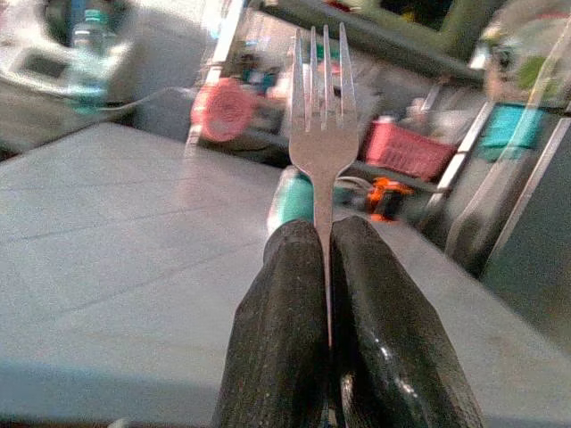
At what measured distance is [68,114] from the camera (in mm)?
808

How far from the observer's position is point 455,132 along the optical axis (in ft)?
3.522

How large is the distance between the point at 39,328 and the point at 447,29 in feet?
3.635

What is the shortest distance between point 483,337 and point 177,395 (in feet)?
1.257

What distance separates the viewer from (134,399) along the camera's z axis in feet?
0.774

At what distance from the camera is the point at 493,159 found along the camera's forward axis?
3.248 feet

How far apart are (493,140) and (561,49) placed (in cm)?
24.2

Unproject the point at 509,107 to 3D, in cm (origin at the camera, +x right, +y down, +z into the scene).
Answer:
(59.7, -26.5, 95.1)

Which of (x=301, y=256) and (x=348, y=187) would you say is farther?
(x=348, y=187)

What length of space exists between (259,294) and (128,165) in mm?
612

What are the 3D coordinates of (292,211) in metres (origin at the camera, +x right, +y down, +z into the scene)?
(0.009, 0.006, 0.496)

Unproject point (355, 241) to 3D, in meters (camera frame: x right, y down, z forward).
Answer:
(0.015, 0.007, 0.079)

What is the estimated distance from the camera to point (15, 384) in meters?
0.217

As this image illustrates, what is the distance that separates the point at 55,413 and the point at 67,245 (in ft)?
0.488

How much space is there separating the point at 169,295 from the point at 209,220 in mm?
193

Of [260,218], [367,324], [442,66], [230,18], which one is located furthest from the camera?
[442,66]

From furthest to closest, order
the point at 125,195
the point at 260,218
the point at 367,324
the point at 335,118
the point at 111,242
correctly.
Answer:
the point at 260,218, the point at 125,195, the point at 111,242, the point at 335,118, the point at 367,324

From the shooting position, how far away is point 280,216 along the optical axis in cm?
51.2

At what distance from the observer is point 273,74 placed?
1.130 meters

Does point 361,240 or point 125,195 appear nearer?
point 361,240

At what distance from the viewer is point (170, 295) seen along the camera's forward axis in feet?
1.020

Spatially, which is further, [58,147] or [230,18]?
[230,18]

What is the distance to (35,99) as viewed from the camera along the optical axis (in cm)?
84.6
